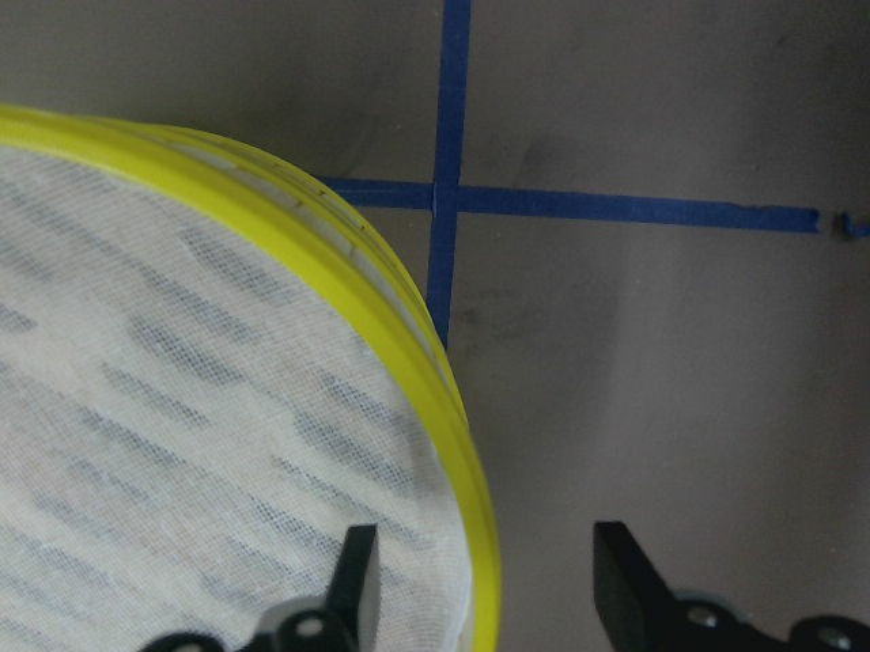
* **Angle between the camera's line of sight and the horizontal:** 74 deg
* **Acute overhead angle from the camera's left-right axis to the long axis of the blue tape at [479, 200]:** 4 deg
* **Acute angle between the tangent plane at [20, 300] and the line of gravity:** 88 deg
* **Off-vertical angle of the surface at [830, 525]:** 90 deg
